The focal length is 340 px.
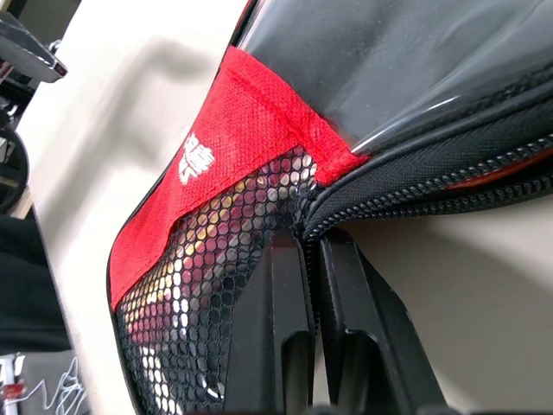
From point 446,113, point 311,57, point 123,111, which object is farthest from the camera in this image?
point 123,111

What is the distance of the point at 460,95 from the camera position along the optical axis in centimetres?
6.5

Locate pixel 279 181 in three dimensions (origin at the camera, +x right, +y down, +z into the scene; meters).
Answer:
(0.002, -0.007, 0.094)

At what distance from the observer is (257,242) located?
0.321 ft

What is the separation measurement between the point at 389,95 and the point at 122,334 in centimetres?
12.8

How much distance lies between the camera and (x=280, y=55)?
0.336 ft

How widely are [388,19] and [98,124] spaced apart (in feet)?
0.94

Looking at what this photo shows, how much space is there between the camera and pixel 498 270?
0.08 metres

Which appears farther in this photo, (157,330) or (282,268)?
(157,330)

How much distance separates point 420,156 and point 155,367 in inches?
4.18

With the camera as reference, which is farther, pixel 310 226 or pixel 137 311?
pixel 137 311

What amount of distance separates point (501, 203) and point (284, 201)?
0.05 metres

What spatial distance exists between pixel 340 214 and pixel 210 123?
5.5 cm

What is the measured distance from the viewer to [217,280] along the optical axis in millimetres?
105

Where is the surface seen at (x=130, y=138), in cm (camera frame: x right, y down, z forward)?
(-10.7, -5.1, 25.5)

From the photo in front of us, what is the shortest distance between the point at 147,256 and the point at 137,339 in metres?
0.03

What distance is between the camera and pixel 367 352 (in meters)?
0.06

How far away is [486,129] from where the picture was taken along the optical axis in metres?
0.06

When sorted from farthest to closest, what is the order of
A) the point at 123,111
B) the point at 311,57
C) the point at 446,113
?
the point at 123,111 > the point at 311,57 > the point at 446,113

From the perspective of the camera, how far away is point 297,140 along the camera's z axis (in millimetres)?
91

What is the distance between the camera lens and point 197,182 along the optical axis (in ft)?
0.37

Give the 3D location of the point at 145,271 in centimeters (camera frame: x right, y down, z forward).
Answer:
(-4.8, 2.4, 12.9)
